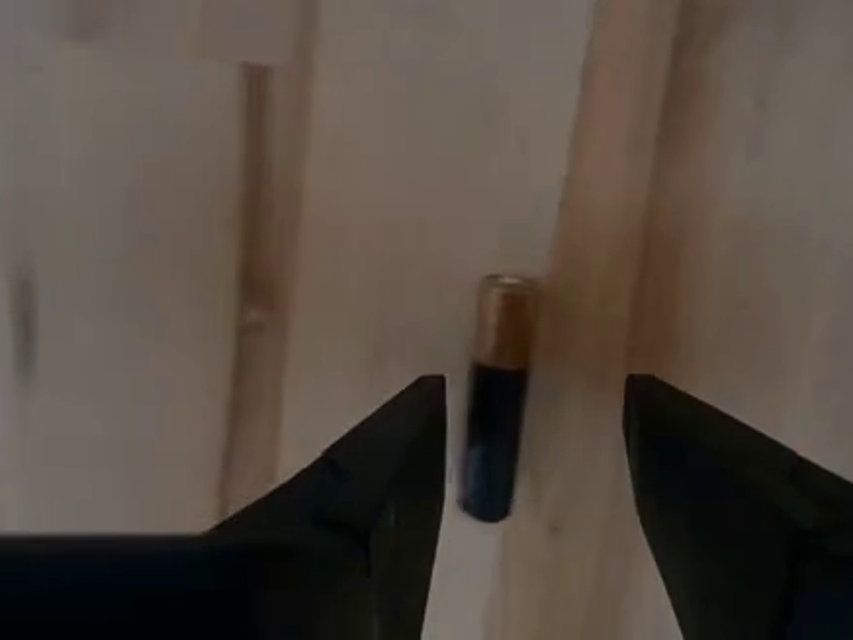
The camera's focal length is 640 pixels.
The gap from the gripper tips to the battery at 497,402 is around 6 mm.
